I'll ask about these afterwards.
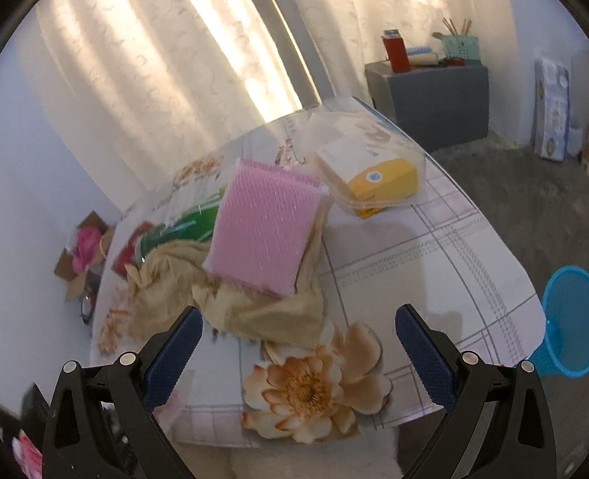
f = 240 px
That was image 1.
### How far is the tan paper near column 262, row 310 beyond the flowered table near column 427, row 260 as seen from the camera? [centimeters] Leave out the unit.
2.9

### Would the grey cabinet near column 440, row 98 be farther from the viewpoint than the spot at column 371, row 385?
Yep.

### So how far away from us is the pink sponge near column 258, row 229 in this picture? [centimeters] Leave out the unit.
19.9

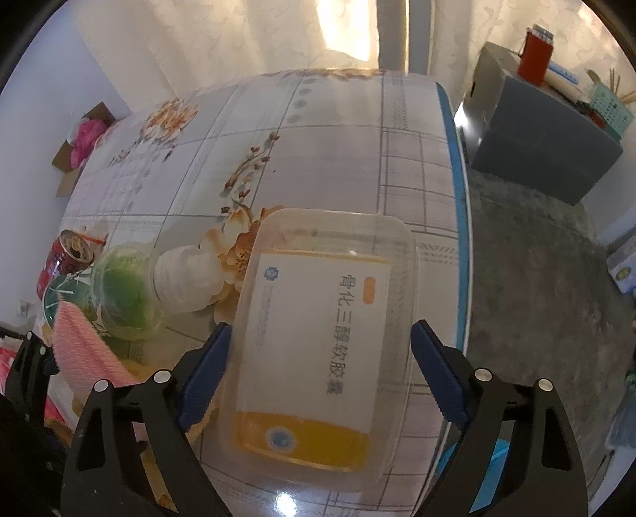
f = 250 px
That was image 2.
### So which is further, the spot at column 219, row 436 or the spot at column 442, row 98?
spot at column 442, row 98

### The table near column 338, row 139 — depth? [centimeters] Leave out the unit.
16.3

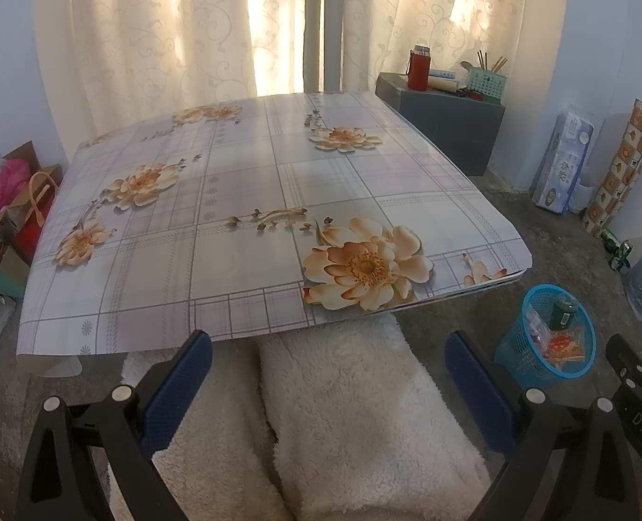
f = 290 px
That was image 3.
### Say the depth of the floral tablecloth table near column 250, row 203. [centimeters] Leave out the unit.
30.9

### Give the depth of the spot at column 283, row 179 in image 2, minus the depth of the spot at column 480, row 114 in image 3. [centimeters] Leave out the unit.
-83.3

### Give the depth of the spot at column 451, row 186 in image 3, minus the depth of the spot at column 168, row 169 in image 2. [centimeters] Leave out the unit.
15.8

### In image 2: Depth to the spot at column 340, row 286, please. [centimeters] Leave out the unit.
10.7

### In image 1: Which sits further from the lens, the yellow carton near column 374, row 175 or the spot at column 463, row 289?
yellow carton near column 374, row 175

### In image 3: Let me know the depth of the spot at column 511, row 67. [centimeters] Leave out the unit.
94.6

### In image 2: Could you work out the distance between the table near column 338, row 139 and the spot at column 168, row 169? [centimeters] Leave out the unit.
15.9

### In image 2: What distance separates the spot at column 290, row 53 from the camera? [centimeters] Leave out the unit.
60.3

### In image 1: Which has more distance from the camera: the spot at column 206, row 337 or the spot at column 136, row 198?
spot at column 136, row 198

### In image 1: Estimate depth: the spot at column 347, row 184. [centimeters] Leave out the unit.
22.1

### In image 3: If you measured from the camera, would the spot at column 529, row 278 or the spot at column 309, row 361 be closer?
spot at column 309, row 361

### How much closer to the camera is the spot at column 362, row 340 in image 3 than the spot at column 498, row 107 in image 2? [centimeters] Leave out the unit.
22.7

